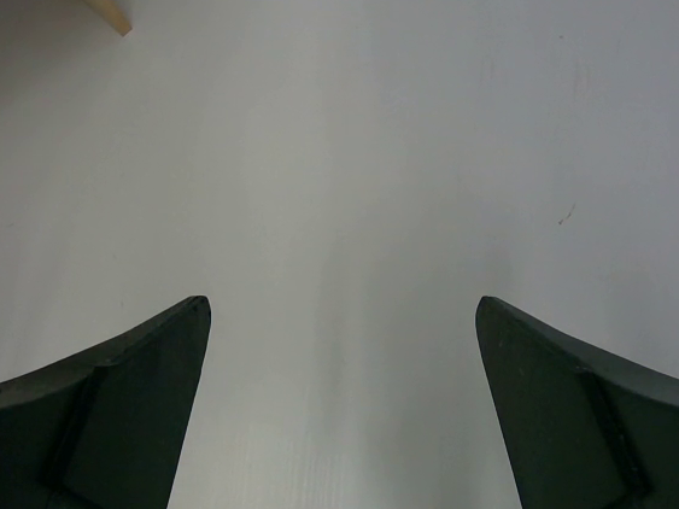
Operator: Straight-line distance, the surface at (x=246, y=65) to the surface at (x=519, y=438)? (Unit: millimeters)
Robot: around 490 millimeters
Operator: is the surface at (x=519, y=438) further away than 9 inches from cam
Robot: no
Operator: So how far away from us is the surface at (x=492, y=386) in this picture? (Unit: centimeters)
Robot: around 13.6 centimeters
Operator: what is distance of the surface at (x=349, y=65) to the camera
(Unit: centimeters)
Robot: around 48.5 centimeters
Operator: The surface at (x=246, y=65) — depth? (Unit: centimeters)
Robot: around 51.0 centimeters
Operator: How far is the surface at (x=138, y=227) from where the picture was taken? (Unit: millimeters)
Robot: around 466 millimeters
